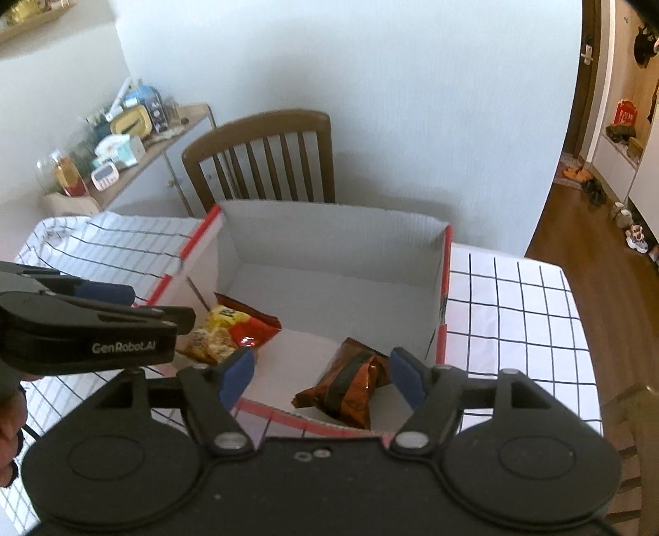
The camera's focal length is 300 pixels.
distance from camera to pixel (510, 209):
101 centimeters.
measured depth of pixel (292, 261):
40 centimeters.
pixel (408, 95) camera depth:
80 centimeters.
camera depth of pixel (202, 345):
29 centimeters.
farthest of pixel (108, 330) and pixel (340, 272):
Pixel (340, 272).
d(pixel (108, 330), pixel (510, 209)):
126 centimeters.
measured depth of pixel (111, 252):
51 centimeters.
